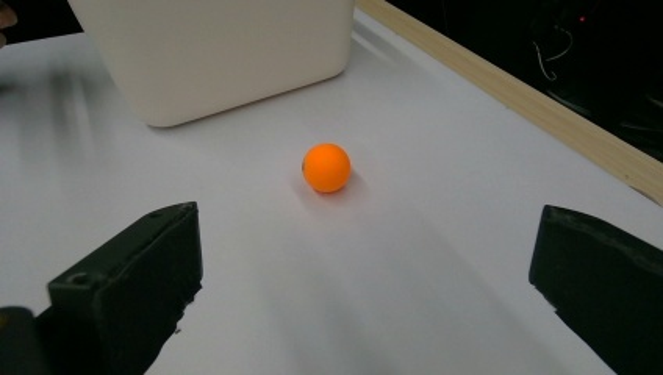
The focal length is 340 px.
### How far back from the lens is the bin at pixel (219,53) in mm? Leave out the unit.
306

### Say the depth of point (183,338). Report lengths in mm. Leave out the unit.
212

### The wooden strip at pixel (549,110) vs the ball at pixel (327,166): is the first one nearer the camera?
No

### In this picture, how far from the camera is point (487,239) in mm? Leave out the unit.
259

### Less than 100 millimeters between the lens and point (344,189)?
No

### In the actual world, the ball at pixel (327,166) is how far from the bin at pixel (219,53) in mm? Leave out the unit.
148

